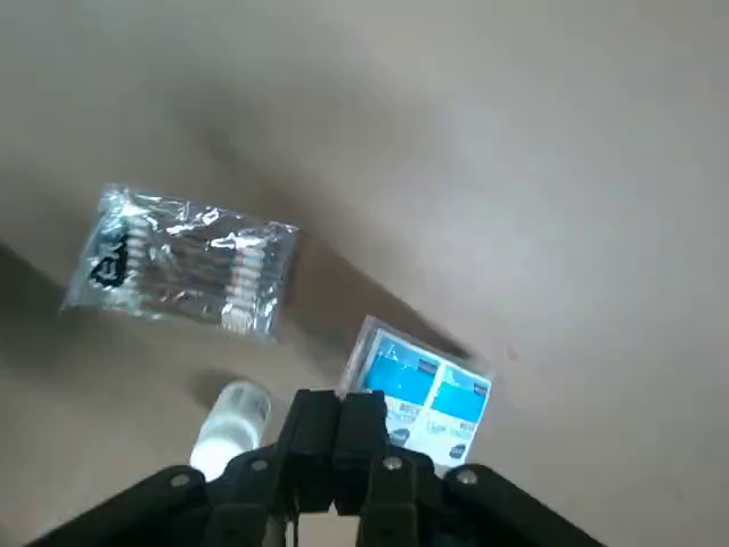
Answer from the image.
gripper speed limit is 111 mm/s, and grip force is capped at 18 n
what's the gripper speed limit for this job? the gripper speed limit is 111 mm/s.
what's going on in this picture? a black gripper is over a plain beige-grey surface with a clear plastic packet of white-tipped sticks, a small white bottle and a blue and white packet on it.
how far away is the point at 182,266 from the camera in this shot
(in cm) The depth is 24.9 centimetres.
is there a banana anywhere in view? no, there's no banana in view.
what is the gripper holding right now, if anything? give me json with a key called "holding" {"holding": null}
